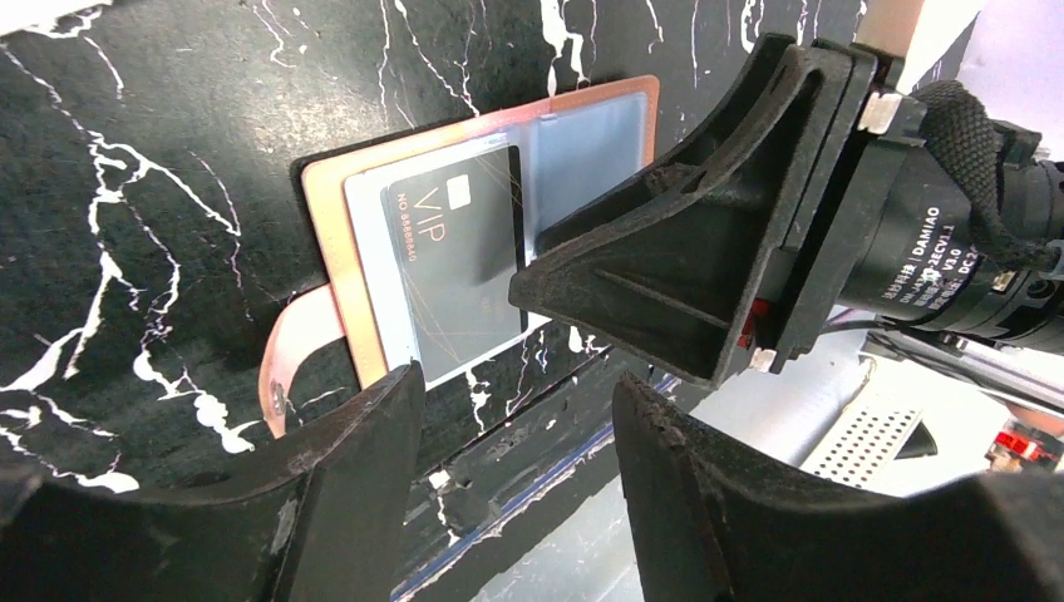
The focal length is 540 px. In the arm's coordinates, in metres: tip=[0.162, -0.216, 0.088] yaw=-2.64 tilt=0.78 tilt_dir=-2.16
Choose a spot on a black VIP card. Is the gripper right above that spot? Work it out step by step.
Black VIP card: pixel (458, 264)
Spot straight below the gripper: (395, 285)
Error right in the picture ≈ 0.026 m
Error up in the picture ≈ 0.000 m
Picture right, in the arm's axes = (cos(yaw), sin(yaw)) = (cos(-2.64), sin(-2.64)) = (-0.877, -0.481)
Picture up, in the arm's axes = (-sin(yaw), cos(yaw)) = (0.481, -0.877)
Move = error right * picture right + error up * picture up = 0.026 * (-0.877, -0.481) + 0.000 * (0.481, -0.877) = (-0.023, -0.013) m
Goal = tip + move = (0.162, -0.216) + (-0.023, -0.013) = (0.139, -0.229) m
Length of the move = sqrt((-0.023)^2 + (-0.013)^2) = 0.026 m
Lined up (within 0.02 m)? 0.026 >= 0.02, so no
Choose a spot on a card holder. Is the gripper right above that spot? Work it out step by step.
Card holder: pixel (339, 215)
Spot straight below the gripper: (395, 285)
Error right in the picture ≈ -0.014 m
Error up in the picture ≈ 0.029 m
Picture right, in the arm's axes = (cos(yaw), sin(yaw)) = (cos(-2.64), sin(-2.64)) = (-0.877, -0.481)
Picture up, in the arm's axes = (-sin(yaw), cos(yaw)) = (0.481, -0.877)
Move = error right * picture right + error up * picture up = -0.014 * (-0.877, -0.481) + 0.029 * (0.481, -0.877) = (0.026, -0.019) m
Goal = tip + move = (0.162, -0.216) + (0.026, -0.019) = (0.188, -0.235) m
Length of the move = sqrt(0.026^2 + (-0.019)^2) = 0.032 m
Lined up (within 0.02 m)? 0.032 >= 0.02, so no
